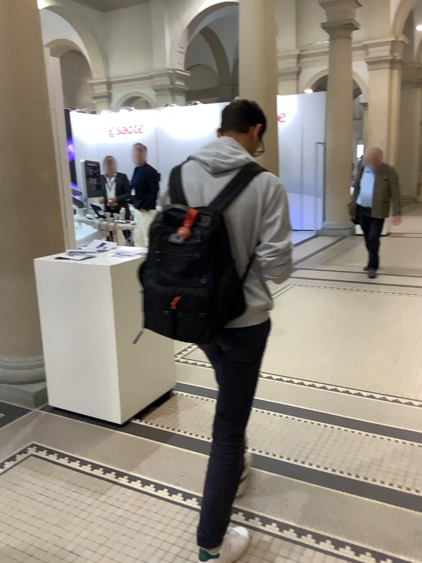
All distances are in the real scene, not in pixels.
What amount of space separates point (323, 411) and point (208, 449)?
0.90 metres

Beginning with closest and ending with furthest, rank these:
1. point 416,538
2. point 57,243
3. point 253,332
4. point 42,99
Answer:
point 253,332, point 416,538, point 42,99, point 57,243

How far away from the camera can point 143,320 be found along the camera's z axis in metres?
1.74

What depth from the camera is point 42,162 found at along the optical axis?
3379 millimetres

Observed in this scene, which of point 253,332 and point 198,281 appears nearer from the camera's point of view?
point 198,281

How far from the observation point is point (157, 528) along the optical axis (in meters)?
2.21

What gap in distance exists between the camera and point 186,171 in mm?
1799

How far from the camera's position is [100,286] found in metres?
2.94

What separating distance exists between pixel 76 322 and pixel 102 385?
1.33 ft

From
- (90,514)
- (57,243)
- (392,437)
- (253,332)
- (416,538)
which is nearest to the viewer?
(253,332)

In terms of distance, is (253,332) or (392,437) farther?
(392,437)

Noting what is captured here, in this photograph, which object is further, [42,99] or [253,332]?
[42,99]

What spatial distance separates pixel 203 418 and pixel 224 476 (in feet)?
4.23

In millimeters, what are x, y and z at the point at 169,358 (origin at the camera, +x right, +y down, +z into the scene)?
(-281, 526, 3494)

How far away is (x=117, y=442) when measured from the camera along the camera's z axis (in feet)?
9.52

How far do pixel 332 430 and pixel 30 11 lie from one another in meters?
3.15

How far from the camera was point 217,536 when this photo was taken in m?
1.93

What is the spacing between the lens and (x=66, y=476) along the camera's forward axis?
8.58ft

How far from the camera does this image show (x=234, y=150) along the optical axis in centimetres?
182

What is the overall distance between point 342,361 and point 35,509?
247cm

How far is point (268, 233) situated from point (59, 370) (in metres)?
2.03

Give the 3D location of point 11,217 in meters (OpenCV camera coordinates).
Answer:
(-1.30, -0.42, 3.33)

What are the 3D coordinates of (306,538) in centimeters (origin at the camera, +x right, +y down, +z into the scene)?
(39, 106, 212)
